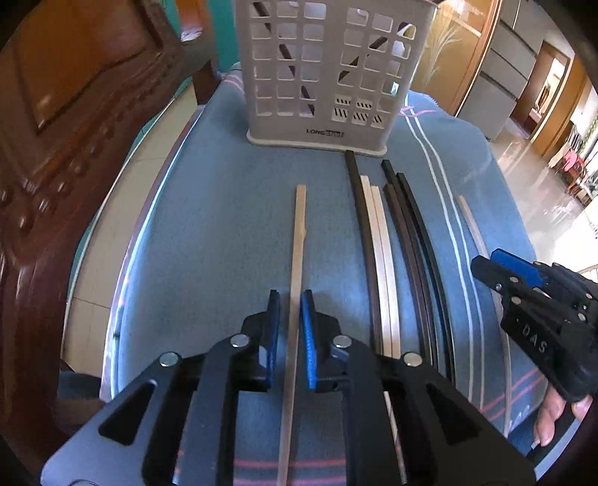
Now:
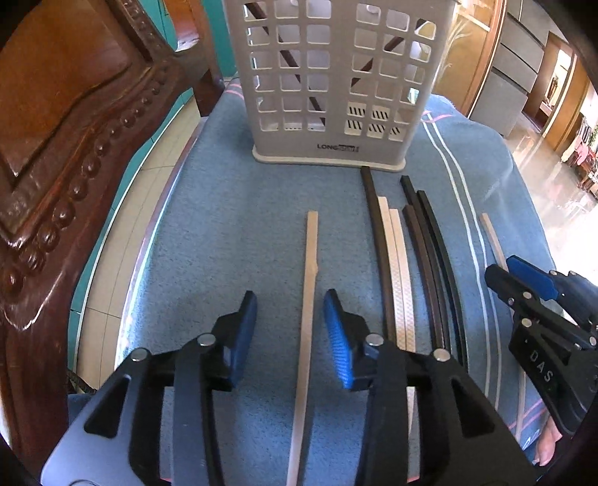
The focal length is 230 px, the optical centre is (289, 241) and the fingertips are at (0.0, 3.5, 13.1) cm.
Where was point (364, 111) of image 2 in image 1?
[350, 101]
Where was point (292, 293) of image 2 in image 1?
[281, 270]
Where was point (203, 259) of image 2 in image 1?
[197, 237]
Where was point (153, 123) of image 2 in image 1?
[160, 102]
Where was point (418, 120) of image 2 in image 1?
[398, 110]
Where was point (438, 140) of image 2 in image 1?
[419, 131]
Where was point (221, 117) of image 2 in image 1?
[218, 103]
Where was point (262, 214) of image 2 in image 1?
[254, 193]
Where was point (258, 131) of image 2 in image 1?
[253, 115]
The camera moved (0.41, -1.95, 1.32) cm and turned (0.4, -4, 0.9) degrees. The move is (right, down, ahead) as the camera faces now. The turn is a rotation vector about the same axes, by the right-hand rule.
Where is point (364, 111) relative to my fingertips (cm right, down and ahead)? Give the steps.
In image 1: (350, 101)
Lens distortion: too large to triangulate
Depth by eye ≈ 13.5 cm
Right of the camera ≈ 5.2 cm
Down from the camera ≈ -9.0 cm
Offset = (right, down, depth) - fingertips = (5.2, -9.0, 13.5) - (0.0, 3.5, 13.1) = (5.2, -12.5, 0.4) cm
Between the fingers? no
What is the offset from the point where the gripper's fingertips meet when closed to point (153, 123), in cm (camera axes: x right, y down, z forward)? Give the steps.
In image 1: (160, 102)
Lens distortion: too large to triangulate
Depth by eye ≈ 11.8 cm
Right of the camera ≈ -9.0 cm
Down from the camera ≈ -7.8 cm
Offset = (right, down, depth) - fingertips = (-9.0, -7.8, 11.8) - (0.0, 3.5, 13.1) = (-9.0, -11.3, -1.3) cm
Between the fingers? no
